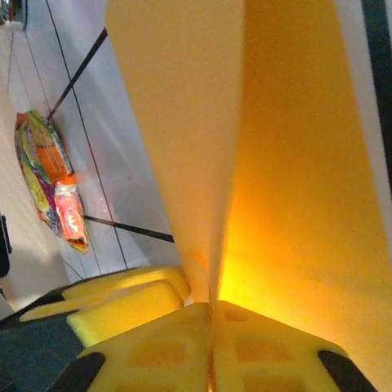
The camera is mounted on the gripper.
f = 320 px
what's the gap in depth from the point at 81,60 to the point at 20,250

437 mm.

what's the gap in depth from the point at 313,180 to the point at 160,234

89 mm.

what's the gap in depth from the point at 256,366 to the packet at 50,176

213 mm.

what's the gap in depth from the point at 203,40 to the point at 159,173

50 mm.

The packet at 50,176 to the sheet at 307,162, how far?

245 mm.

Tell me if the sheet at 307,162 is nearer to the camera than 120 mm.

Yep.

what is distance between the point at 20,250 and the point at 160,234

566 mm.

